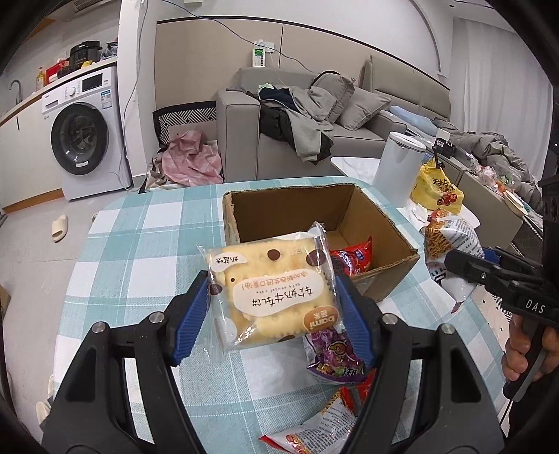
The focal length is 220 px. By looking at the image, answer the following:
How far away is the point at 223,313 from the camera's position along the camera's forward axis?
99 mm

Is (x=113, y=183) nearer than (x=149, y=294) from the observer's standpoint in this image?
No

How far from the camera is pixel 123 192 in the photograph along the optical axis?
1185 millimetres

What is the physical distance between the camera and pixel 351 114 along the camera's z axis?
139.1cm

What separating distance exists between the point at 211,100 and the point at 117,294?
1.710m

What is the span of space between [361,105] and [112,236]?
65.33 inches

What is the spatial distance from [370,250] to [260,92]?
54.76 inches

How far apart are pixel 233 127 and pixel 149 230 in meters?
0.850

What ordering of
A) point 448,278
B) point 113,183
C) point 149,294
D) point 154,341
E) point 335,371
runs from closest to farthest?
point 154,341 < point 448,278 < point 335,371 < point 149,294 < point 113,183

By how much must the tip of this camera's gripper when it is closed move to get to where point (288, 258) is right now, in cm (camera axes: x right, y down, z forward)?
(0.9, -1.3, -1.2)

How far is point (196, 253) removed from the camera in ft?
1.043

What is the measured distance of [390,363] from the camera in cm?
4.9

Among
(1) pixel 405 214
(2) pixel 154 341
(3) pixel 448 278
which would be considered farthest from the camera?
(1) pixel 405 214

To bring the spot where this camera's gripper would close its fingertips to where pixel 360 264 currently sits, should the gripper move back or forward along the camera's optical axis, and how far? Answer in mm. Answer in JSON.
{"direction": "forward", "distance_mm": 110}

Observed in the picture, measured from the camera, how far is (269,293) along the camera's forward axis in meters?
0.105

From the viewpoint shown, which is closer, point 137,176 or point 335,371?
point 335,371

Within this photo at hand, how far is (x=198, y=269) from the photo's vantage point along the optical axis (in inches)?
11.64

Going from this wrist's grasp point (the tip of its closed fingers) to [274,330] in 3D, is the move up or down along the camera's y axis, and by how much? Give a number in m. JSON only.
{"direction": "down", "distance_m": 0.021}

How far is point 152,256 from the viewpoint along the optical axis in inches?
11.87

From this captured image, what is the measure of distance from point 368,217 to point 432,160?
0.706 m

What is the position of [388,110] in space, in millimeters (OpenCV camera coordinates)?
(1191, -1112, 1786)

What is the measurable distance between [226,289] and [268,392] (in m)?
0.163

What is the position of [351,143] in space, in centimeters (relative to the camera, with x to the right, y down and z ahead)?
(52.2, -50.1, 129.8)

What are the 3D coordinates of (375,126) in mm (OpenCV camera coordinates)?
(817, -737, 1463)

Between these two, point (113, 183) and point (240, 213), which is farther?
point (113, 183)

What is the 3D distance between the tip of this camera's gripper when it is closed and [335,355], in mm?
136

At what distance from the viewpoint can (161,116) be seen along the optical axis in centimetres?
143.1
